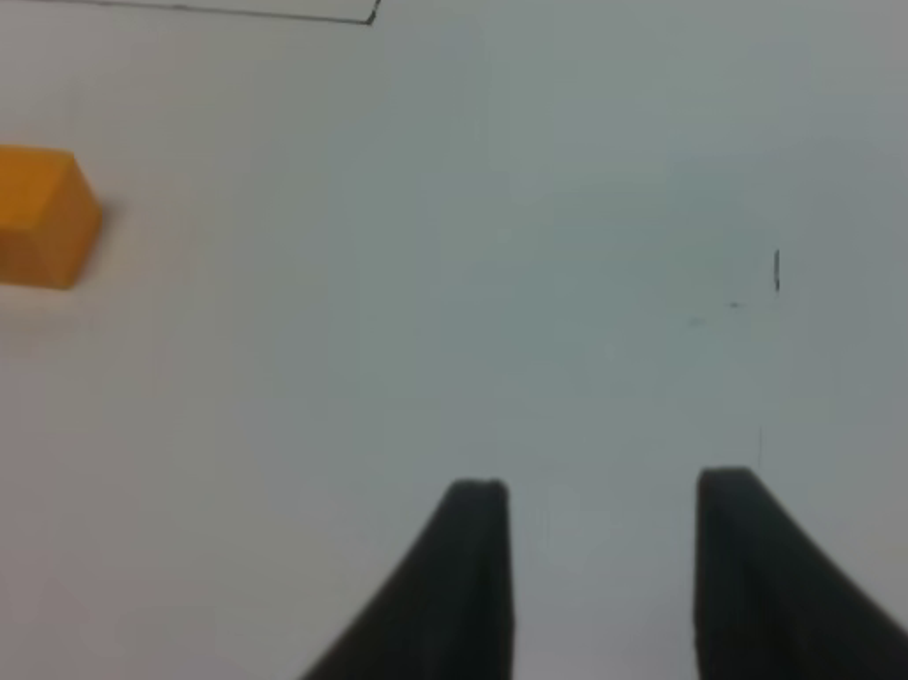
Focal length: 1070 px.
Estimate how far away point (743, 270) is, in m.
0.443
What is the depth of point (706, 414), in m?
0.401
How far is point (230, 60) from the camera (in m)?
0.515
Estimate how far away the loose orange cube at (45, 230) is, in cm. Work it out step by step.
Physical size: about 5.5 cm
Opposite edges: (45, 148), (45, 288)
Size in the image = 288 - 148 = 140 px
Distance = focal length * physical size / size in the image = 1070 * 5.5 / 140 = 42.0 cm
